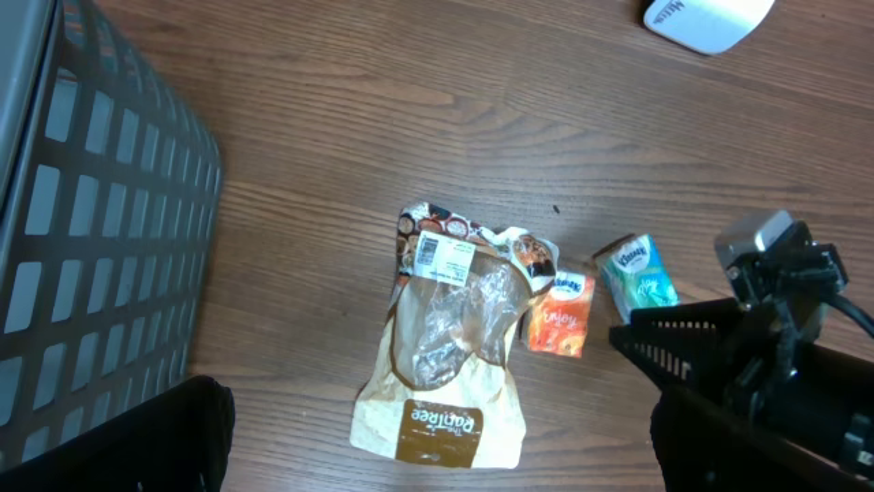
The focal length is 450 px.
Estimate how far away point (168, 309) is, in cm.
31.2
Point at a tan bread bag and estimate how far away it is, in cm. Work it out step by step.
Position in the image: (439, 414)
Endpoints: (429, 464), (485, 229)
Size in pixels = sqrt((485 - 429)^2 + (464 - 229)^2) = 242 px
Real size ≈ 20.9 cm
Distance from the camera = focal length * real size / size in pixels = 450 * 20.9 / 242 = 38.9 cm
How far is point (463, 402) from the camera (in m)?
0.375
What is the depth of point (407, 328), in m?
0.381
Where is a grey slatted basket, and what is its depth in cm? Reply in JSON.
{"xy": [111, 163], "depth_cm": 20.6}
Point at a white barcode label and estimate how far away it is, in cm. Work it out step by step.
Position in the image: (444, 253)
Endpoints: (417, 252), (468, 265)
Size in pixels = sqrt((468 - 417)^2 + (265 - 252)^2) = 53 px
Real size ≈ 4.6 cm
Distance from the camera = focal length * real size / size in pixels = 450 * 4.6 / 53 = 39.1 cm
